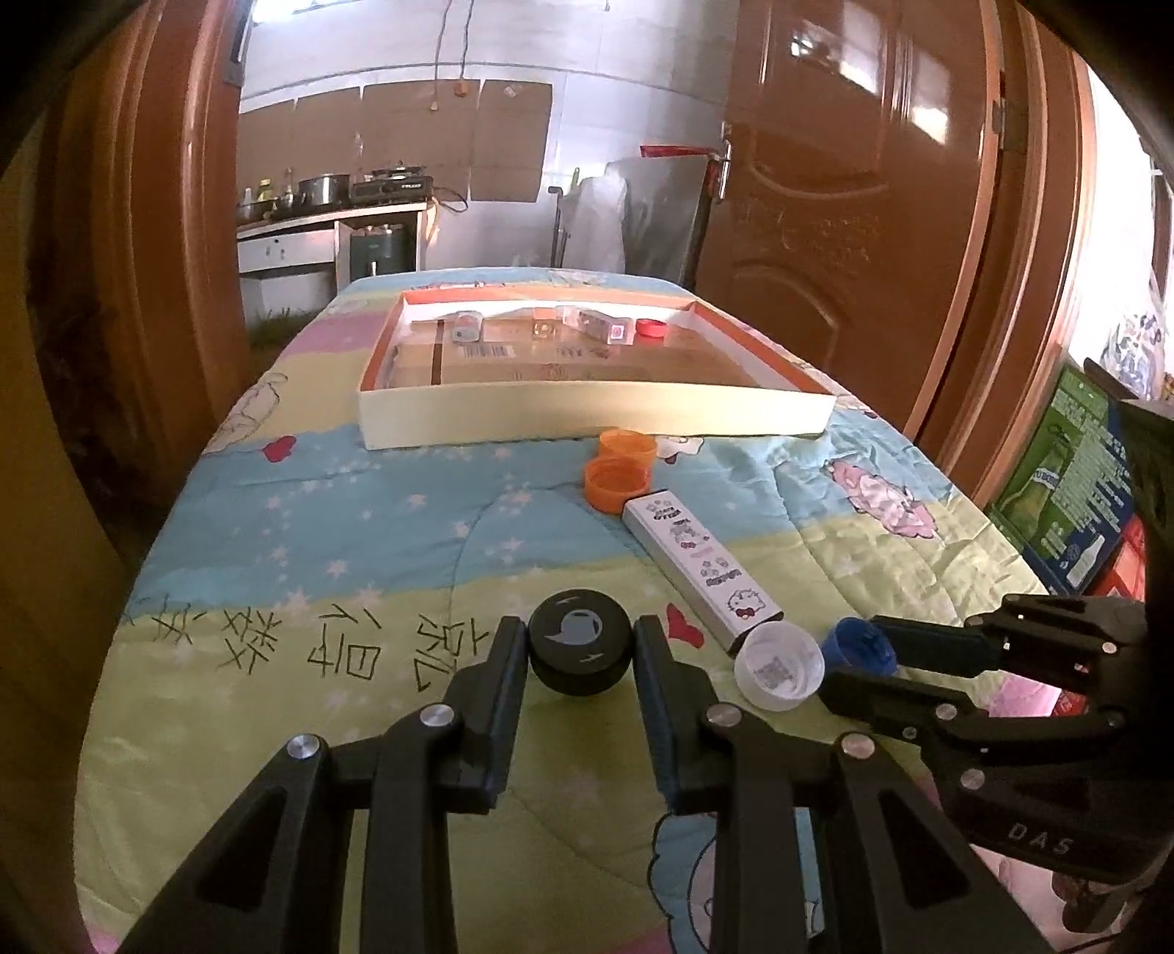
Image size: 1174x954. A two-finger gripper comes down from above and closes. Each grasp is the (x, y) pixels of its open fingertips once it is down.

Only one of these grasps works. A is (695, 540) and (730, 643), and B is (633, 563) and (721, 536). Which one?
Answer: B

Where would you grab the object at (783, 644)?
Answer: [[624, 558], [726, 538]]

